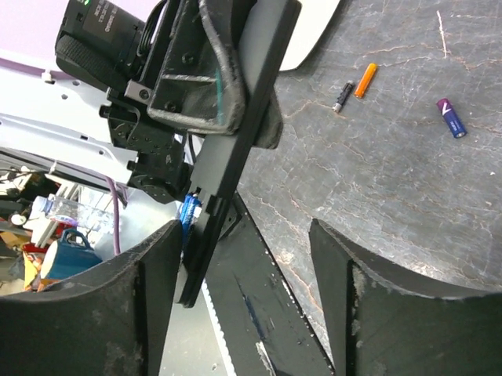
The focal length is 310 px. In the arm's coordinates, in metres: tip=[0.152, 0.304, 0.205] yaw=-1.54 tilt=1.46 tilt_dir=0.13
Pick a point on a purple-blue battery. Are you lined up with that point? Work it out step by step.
Purple-blue battery: at (452, 119)
Going straight down, the gripper lands at: (245, 225)
Error right in the picture ≈ 0.091 m
Error up in the picture ≈ 0.135 m
Picture right, in the arm's axes = (cos(yaw), sin(yaw)) = (cos(-1.54), sin(-1.54)) = (0.031, -1.000)
Picture up, in the arm's axes = (-sin(yaw), cos(yaw)) = (1.000, 0.031)
Move = error right × picture right + error up × picture up = 0.091 × (0.031, -1.000) + 0.135 × (1.000, 0.031) = (0.138, -0.087) m
New position = tip + move = (0.152, 0.304) + (0.138, -0.087) = (0.290, 0.217) m
Distance to move = √(0.138² + (-0.087)²) = 0.163 m
Lined up (within 0.02 m)? 0.163 ≥ 0.02, so no
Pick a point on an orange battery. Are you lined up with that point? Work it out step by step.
Orange battery: at (372, 68)
Going straight down, the gripper lands at: (245, 225)
Error right in the picture ≈ 0.041 m
Error up in the picture ≈ 0.251 m
Picture right, in the arm's axes = (cos(yaw), sin(yaw)) = (cos(-1.54), sin(-1.54)) = (0.031, -1.000)
Picture up, in the arm's axes = (-sin(yaw), cos(yaw)) = (1.000, 0.031)
Move = error right × picture right + error up × picture up = 0.041 × (0.031, -1.000) + 0.251 × (1.000, 0.031) = (0.252, -0.033) m
New position = tip + move = (0.152, 0.304) + (0.252, -0.033) = (0.404, 0.271) m
Distance to move = √(0.252² + (-0.033)²) = 0.254 m
Lined up (within 0.02 m)? 0.254 ≥ 0.02, so no
